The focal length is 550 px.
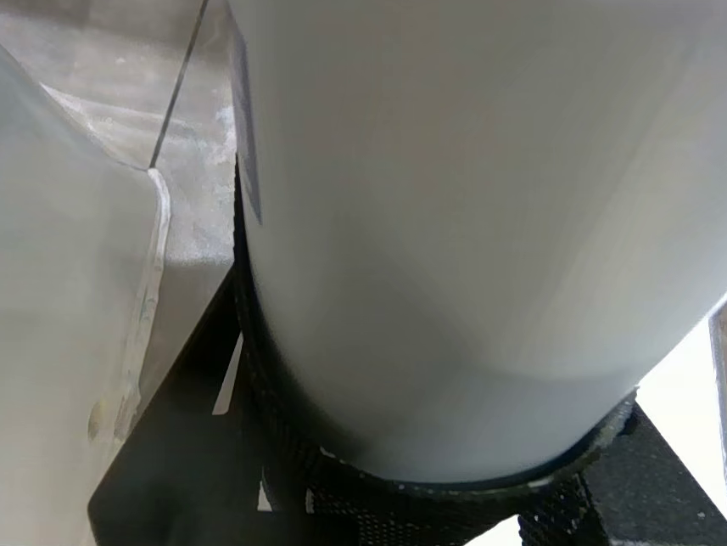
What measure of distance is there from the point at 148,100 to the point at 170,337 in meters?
0.150

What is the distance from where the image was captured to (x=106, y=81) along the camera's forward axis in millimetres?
325

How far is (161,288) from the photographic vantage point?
284 mm

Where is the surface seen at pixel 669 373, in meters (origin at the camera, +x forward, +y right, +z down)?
(0.323, 0.176, 0.058)

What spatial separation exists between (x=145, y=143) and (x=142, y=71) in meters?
0.053

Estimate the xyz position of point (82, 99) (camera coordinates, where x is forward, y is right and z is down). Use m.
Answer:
(0.317, -0.167, -0.103)

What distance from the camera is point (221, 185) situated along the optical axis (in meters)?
0.318

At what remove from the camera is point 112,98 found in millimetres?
321

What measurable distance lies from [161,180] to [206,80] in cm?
7.8

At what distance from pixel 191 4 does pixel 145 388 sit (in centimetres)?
25.6

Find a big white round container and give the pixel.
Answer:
(510, 193)

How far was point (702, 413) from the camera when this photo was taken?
1.039ft

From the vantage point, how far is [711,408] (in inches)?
12.54

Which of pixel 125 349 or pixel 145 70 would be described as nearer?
pixel 125 349

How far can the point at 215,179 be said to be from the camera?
31.8 cm

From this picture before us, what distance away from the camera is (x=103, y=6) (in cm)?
34.5
